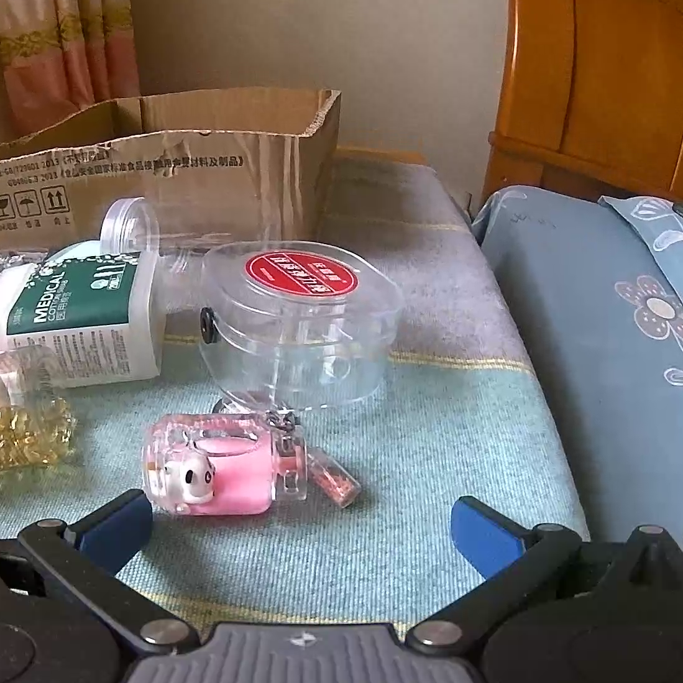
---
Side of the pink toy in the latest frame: left.
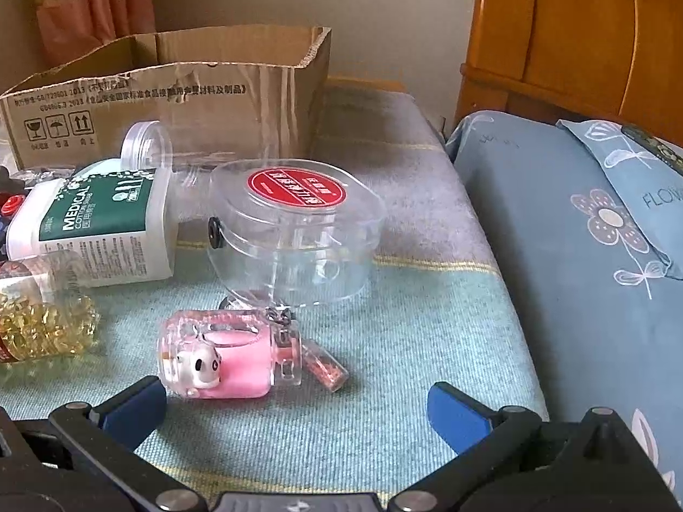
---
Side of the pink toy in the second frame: left.
